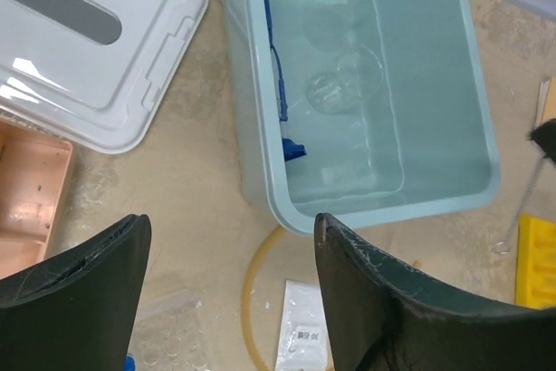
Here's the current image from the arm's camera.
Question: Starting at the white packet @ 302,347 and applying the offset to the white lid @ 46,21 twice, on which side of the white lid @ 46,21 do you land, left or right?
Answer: left

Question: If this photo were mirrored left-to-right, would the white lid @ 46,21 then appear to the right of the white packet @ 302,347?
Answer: yes

